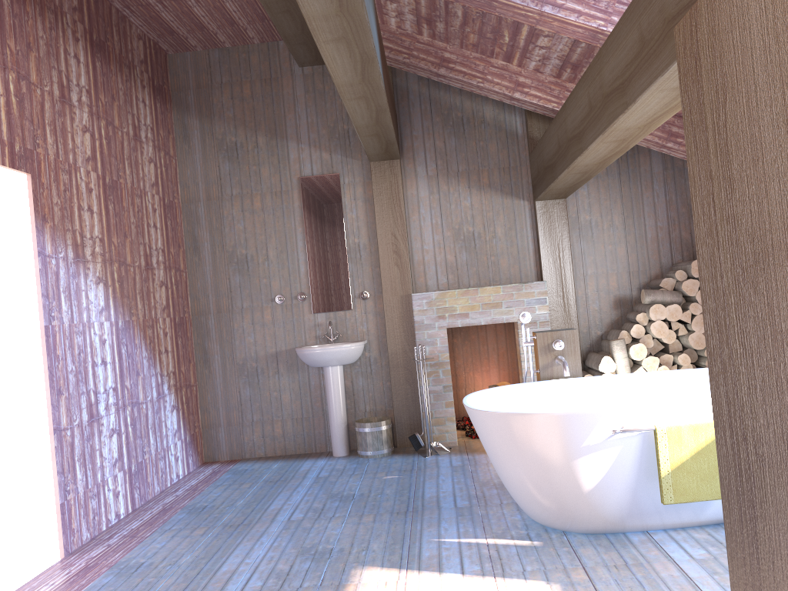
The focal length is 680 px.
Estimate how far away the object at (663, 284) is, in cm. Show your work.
Opposite edges: (646, 285), (674, 287)
Physical size ≈ 23.0 cm
Size in pixels = √((674 - 646)² + (287 - 285)²) = 28 px
Depth = focal length × physical size / size in pixels = 680 × 23.0 / 28 = 558.6 cm
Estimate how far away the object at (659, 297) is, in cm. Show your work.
Opposite edges: (640, 296), (684, 299)
Physical size ≈ 34.6 cm
Size in pixels = √((684 - 640)² + (299 - 296)²) = 44 px
Depth = focal length × physical size / size in pixels = 680 × 34.6 / 44 = 534.7 cm
